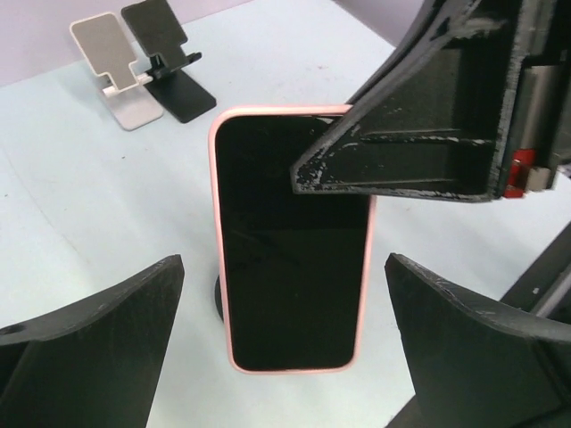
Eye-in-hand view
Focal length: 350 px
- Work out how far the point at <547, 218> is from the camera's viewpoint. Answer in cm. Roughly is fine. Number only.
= 51
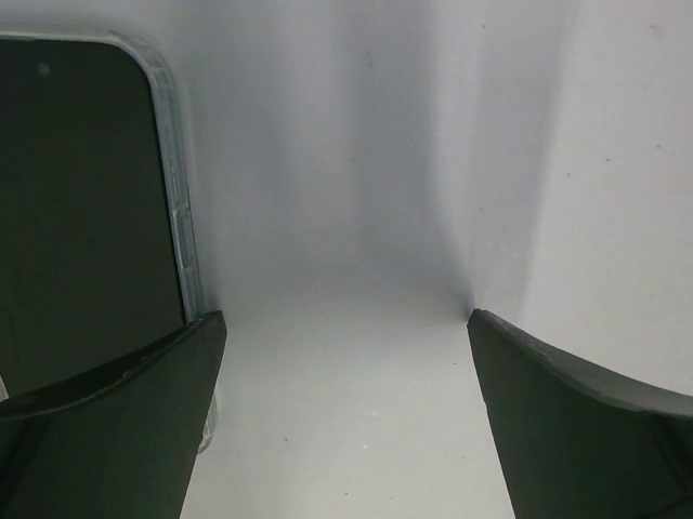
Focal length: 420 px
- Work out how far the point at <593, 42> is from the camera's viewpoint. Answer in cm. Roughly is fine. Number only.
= 12
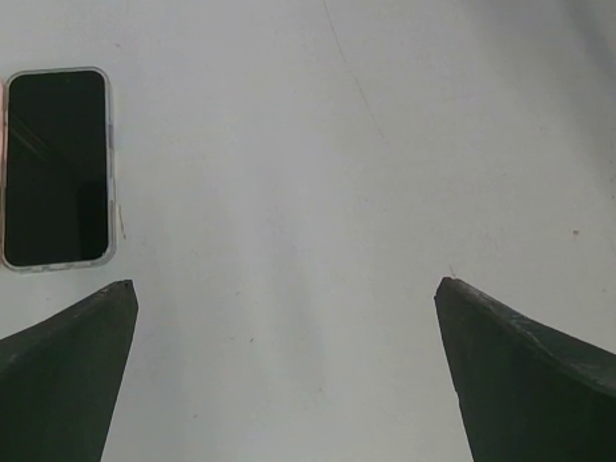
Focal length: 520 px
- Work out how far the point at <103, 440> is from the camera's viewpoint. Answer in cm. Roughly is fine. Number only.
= 12
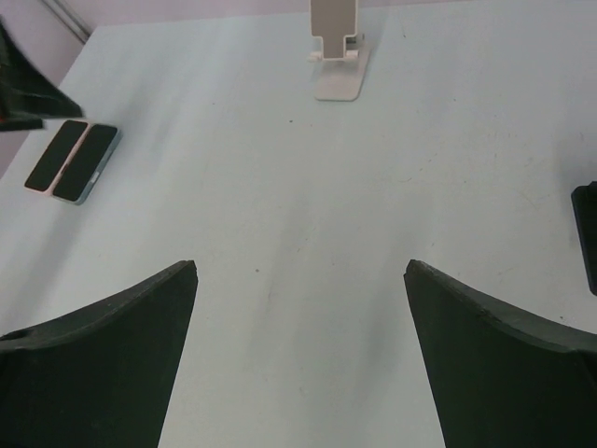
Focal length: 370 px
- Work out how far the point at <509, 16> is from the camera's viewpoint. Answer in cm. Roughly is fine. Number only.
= 49
